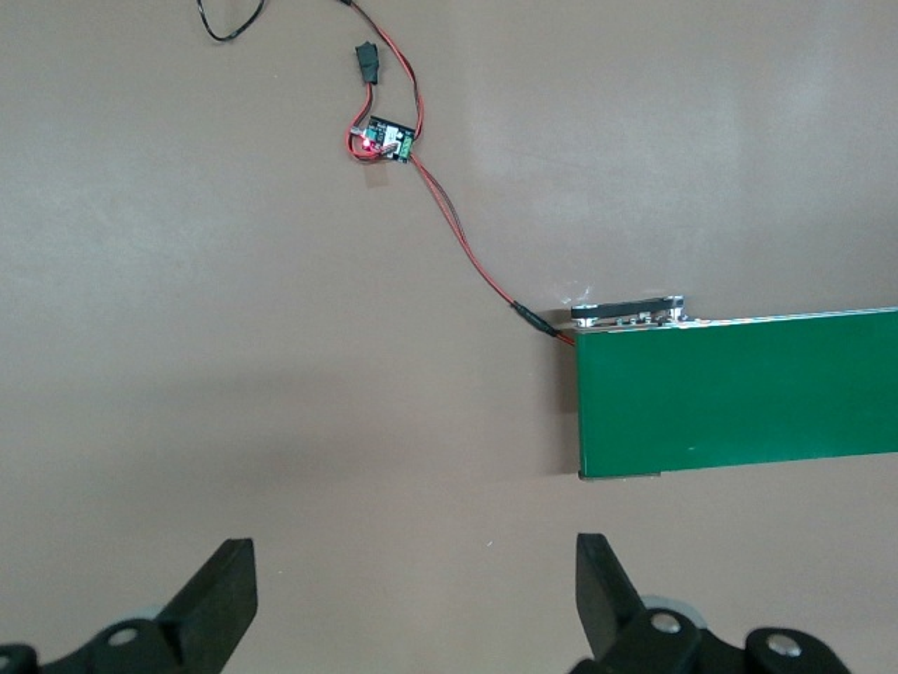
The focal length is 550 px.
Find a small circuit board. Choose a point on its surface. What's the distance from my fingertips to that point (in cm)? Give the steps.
Where the fingertips would meet: at (419, 548), depth ≈ 16.4 cm
Small circuit board: at (385, 134), depth ≈ 56.2 cm
Forward = object depth - fingertip depth = 56.2 - 16.4 = 39.8 cm
Right of the fingertips ≈ -6.0 cm
Down from the fingertips ≈ -27.9 cm
Total distance = sqrt(forward^2 + right^2 + down^2) = sqrt(39.8^2 + (-6.0)^2 + (-27.9)^2) = 49.0 cm
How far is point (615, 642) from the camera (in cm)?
10.6
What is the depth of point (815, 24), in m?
0.559
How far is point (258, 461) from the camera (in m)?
0.620
